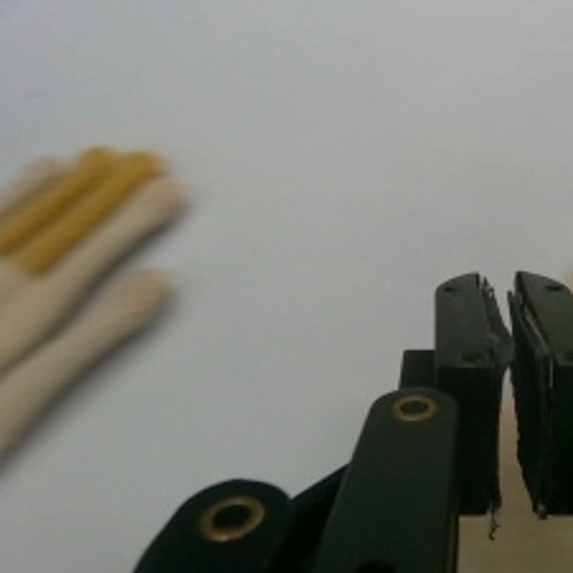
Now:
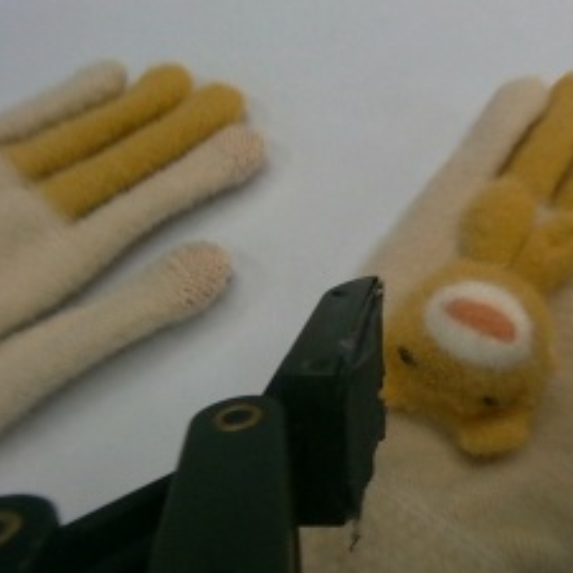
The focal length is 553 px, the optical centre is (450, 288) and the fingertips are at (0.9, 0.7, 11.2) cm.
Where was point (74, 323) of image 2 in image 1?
[59, 347]
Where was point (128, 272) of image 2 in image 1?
[93, 305]
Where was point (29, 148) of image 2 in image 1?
out of view
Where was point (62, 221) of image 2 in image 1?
[30, 279]
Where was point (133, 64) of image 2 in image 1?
[65, 154]
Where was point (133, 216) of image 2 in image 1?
[86, 263]
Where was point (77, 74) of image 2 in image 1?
[21, 172]
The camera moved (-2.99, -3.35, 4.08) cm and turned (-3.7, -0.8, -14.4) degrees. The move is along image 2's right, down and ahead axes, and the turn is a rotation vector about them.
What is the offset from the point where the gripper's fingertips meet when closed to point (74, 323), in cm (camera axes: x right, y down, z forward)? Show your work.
Match in image 1: (59, 347)
Lens distortion: small
Without the rotation = (59, 347) rotated by (3.7, 0.8, 14.4) degrees = (72, 214)
Parallax in y = 214 − 323 = -109 px
Pixels from centre = 214 − 288 = -74 px
Depth = (focal length × move down − pixels from centre × move ahead) / parallax = (553 × (-3.35) − (-74) × 4.08) / (-109) = (-1852.55 − (-301.92)) / (-109) = -1550.63 / (-109) = 14.2 cm
Right of the camera = (x − centre x) × depth / focal length = (74 − 450) × 14.2 / 553 = -9.7 cm
Down from the camera = (y − centre y) × depth / focal length = (323 − 288) × 14.2 / 553 = 0.9 cm
Offset = (right, down, depth) − fingertips = (-9.7, 0.9, 14.2) − (0.9, 0.7, 11.2) = (-10.6, 0.2, 3.0) cm
Between the fingers? no
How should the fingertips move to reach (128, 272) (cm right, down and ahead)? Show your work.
Match in image 1: (93, 305)
Lens distortion: small
Without the rotation = (93, 305) rotated by (3.7, 0.8, 14.4) degrees = (113, 182)
Parallax in y = 182 − 272 = -90 px
Pixels from centre = 182 − 288 = -106 px
Depth = (focal length × move down − pixels from centre × move ahead) / parallax = (553 × (-3.35) − (-106) × 4.08) / (-90) = (-1852.55 − (-432.48)) / (-90) = -1420.07 / (-90) = 15.8 cm
Right of the camera = (x − centre x) × depth / focal length = (128 − 450) × 15.8 / 553 = -9.2 cm
Down from the camera = (y − centre y) × depth / focal length = (272 − 288) × 15.8 / 553 = -0.5 cm
Offset = (right, down, depth) − fingertips = (-9.2, -0.5, 15.8) − (0.9, 0.7, 11.2) = (-10.1, -1.2, 4.6) cm
Between the fingers? no
